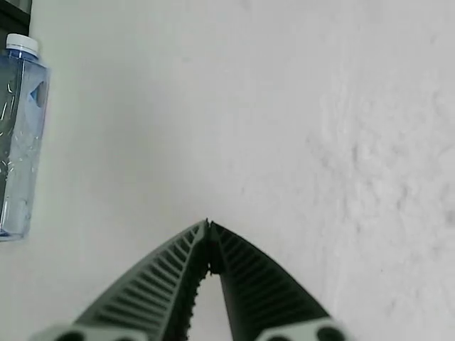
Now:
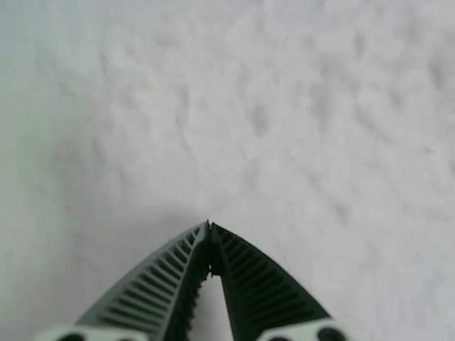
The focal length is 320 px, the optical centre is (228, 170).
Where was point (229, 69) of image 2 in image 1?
[436, 182]
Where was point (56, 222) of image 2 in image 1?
[312, 240]
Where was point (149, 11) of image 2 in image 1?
[389, 129]
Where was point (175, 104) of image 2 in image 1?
[397, 194]
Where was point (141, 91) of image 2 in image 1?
[375, 179]
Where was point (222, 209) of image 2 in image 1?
[415, 261]
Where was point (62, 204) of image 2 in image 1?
[317, 231]
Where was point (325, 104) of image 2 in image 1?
out of view
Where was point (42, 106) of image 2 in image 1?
[308, 171]
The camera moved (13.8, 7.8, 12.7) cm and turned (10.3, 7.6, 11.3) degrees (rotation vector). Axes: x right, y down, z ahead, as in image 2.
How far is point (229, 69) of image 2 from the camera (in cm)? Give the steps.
Match in image 1: (436, 182)
Lens distortion: small
Without the rotation = (436, 182) rotated by (-10.3, -7.6, -11.3) degrees = (386, 202)
Disparity in x = 386 − 229 = 157 px
Pixels from centre = 386 − 228 = 158 px
Depth = (focal length × move right − pixels from centre × move ahead) ÷ disparity = (320 × 13.8 − 158 × 12.7) ÷ 157 = (4416 − 2006.6) ÷ 157 = 2409.4 ÷ 157 = 15.3 cm
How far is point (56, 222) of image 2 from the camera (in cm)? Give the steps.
Match in image 1: (312, 240)
Lens distortion: small
Without the rotation = (312, 240) rotated by (-10.3, -7.6, -11.3) degrees = (289, 286)
Disparity in x = 289 − 56 = 233 px
Pixels from centre = 289 − 228 = 61 px
Depth = (focal length × move right − pixels from centre × move ahead) ÷ disparity = (320 × 13.8 − 61 × 12.7) ÷ 233 = (4416 − 774.7) ÷ 233 = 3641.3 ÷ 233 = 15.6 cm
